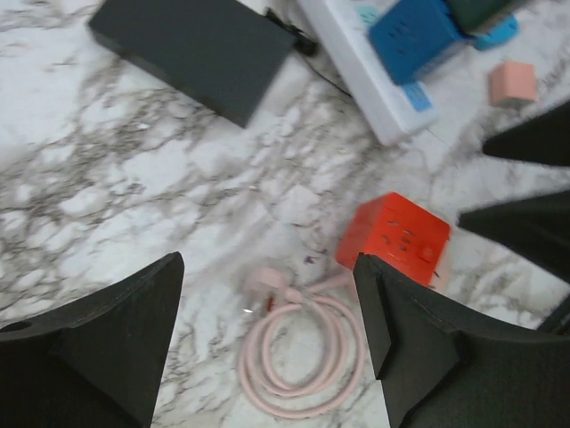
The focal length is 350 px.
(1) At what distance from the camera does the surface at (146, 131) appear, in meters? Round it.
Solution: About 0.32 meters.
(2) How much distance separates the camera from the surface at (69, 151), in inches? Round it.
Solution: I'd estimate 12 inches.
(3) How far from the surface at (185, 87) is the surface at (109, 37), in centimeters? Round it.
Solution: It's about 7 centimeters.
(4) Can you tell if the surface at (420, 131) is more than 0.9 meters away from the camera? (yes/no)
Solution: No.
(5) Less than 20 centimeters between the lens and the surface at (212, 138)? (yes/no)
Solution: No.
